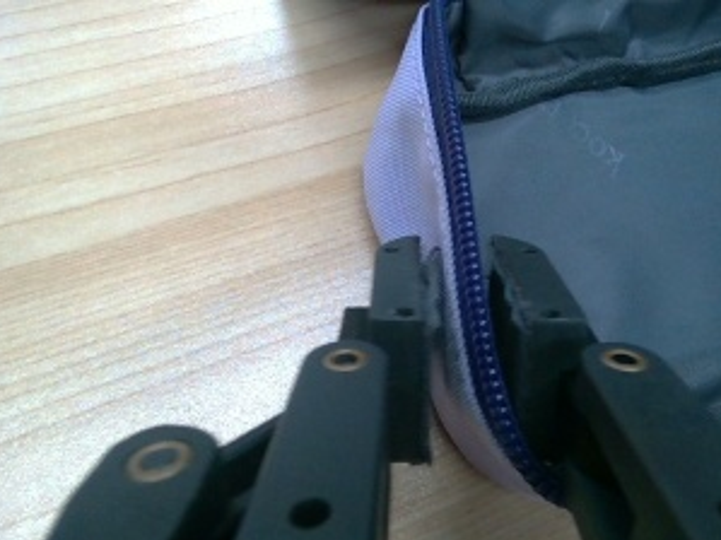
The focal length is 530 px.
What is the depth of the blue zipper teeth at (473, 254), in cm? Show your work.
Actual span ≈ 7.6 cm
Edge pixels: (422, 39), (528, 484)
Span in the image = √((528 - 422)² + (484 - 39)²) = 457 px
Depth = focal length · actual span / span in the image = 530 · 7.6 / 457 = 8.8 cm
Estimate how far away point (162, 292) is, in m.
0.111
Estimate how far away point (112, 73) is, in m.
0.130
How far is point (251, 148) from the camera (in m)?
0.127
